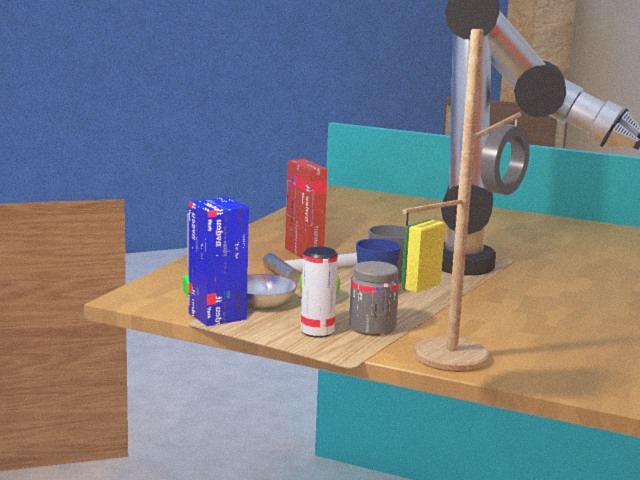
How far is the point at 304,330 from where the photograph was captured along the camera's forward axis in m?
1.61

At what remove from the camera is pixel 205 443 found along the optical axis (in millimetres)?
2876

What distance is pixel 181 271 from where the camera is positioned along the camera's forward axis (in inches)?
74.71

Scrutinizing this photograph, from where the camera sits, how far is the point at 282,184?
4780mm

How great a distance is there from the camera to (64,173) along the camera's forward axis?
14.217 ft

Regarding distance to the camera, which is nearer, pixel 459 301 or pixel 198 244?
pixel 459 301

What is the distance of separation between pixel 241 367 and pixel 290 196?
58.18 inches

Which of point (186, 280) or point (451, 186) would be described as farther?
point (451, 186)

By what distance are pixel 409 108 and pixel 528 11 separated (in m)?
1.03

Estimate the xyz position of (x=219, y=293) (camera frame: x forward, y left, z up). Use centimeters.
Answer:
(162.5, 15.8, -8.4)

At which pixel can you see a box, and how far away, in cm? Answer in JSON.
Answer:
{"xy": [218, 260], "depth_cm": 160.9}

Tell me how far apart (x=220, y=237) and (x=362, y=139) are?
3.330 feet

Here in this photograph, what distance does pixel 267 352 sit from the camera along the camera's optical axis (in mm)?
1588

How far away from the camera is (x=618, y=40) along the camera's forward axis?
453.4cm

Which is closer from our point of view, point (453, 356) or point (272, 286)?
point (453, 356)

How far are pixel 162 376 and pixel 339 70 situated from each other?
197.9 cm

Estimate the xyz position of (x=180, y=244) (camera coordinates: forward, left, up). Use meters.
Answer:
(4.644, 0.626, -0.020)

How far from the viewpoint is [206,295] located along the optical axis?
1617 millimetres
